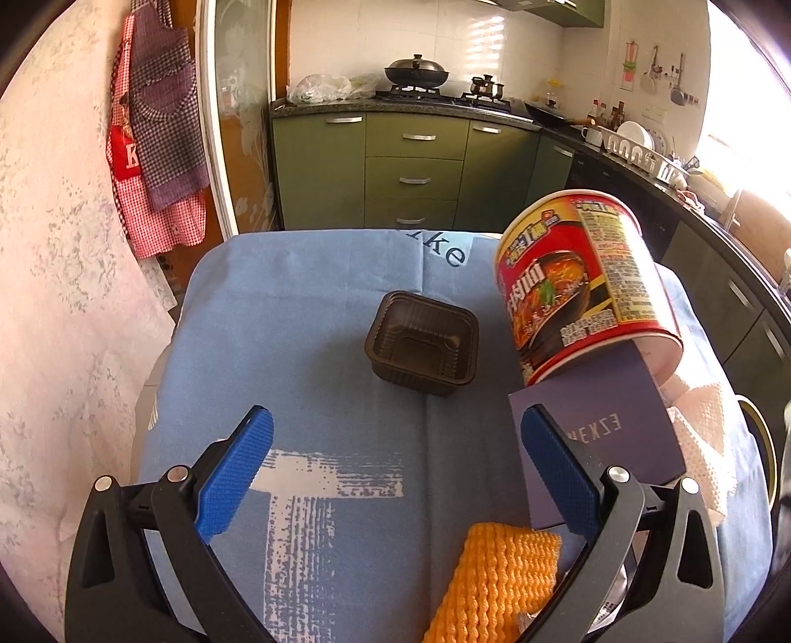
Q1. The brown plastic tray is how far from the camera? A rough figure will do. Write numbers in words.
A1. Twenty-three centimetres.

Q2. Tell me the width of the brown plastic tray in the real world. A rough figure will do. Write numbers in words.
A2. Seven centimetres.

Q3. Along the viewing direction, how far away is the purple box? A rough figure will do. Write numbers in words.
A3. Eleven centimetres.

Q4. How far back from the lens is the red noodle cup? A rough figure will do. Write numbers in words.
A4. Thirteen centimetres.

